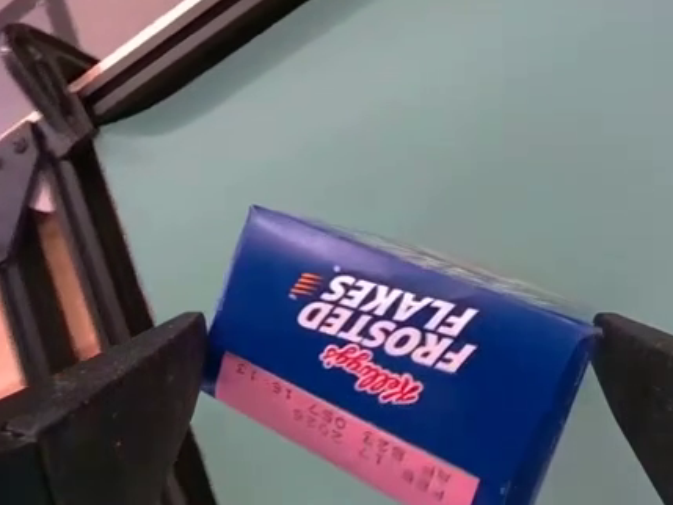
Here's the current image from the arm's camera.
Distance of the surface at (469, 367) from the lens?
8.3 cm.
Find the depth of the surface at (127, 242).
25.1 cm.
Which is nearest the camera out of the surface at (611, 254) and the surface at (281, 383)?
The surface at (281, 383).
